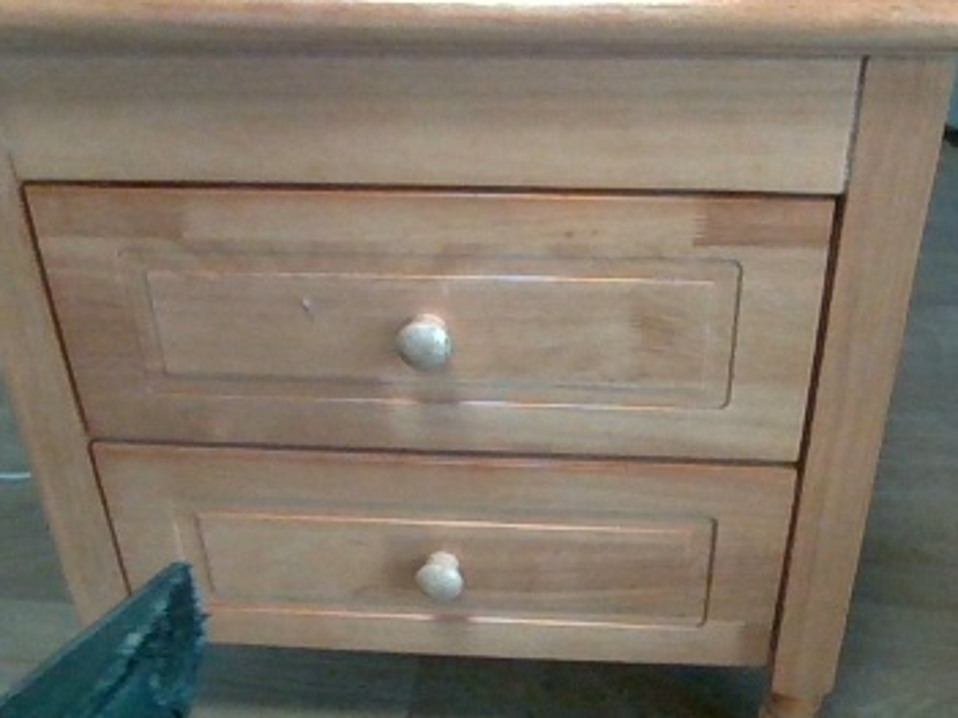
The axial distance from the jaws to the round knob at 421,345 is 37.1 centimeters.
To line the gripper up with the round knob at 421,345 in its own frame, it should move 5.7 centimeters left and 18.8 centimeters down.
